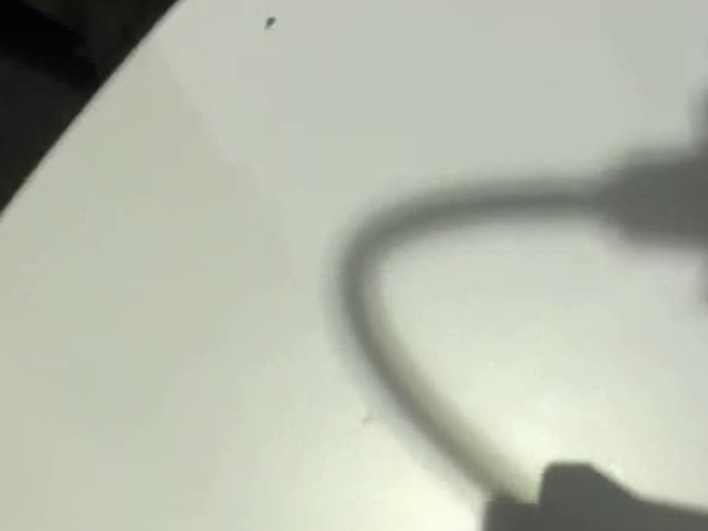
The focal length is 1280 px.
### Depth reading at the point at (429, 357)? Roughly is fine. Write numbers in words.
twenty-one centimetres

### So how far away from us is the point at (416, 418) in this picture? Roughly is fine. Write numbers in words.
twenty-one centimetres

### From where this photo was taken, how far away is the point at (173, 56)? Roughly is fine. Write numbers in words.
twenty-three centimetres

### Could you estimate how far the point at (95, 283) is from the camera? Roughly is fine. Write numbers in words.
twenty-three centimetres

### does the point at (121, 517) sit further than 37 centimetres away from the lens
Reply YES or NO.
NO

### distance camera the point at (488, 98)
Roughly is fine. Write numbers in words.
twenty-one centimetres

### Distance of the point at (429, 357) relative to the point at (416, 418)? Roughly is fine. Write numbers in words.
one centimetre

